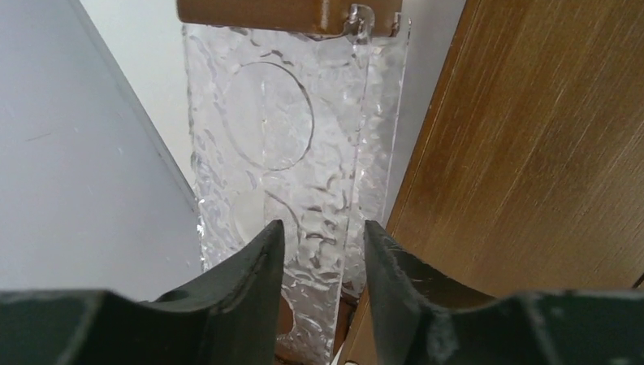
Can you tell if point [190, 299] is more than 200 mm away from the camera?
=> No.
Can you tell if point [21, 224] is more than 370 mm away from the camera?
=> No.
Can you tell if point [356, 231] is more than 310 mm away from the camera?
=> No.
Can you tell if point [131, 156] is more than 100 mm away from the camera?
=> Yes.
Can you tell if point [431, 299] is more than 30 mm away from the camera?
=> Yes.
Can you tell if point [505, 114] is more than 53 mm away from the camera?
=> Yes.
